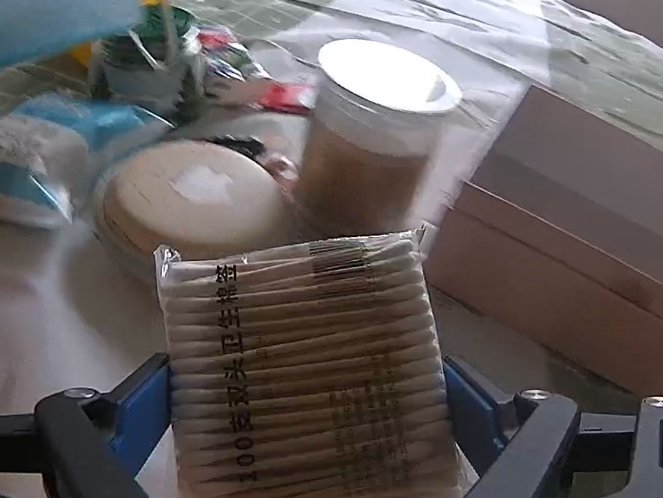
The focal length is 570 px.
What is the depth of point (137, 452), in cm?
9.5
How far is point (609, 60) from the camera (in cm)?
81.0
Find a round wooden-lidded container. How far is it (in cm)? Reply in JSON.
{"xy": [184, 189], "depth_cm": 26.9}
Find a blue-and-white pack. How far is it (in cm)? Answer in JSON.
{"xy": [24, 166], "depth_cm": 25.7}
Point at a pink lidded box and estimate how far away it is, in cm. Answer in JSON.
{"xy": [604, 204], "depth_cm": 32.5}
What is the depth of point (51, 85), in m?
0.40
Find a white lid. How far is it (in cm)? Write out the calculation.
Position in the image: (387, 75)
Opposite edges: (317, 56), (461, 97)
Apparent size = √((461 - 317)² + (97 - 56)²) = 150 px
Physical size ≈ 7.8 cm
Depth = focal length · physical size / apparent size = 570 · 7.8 / 150 = 29.6 cm
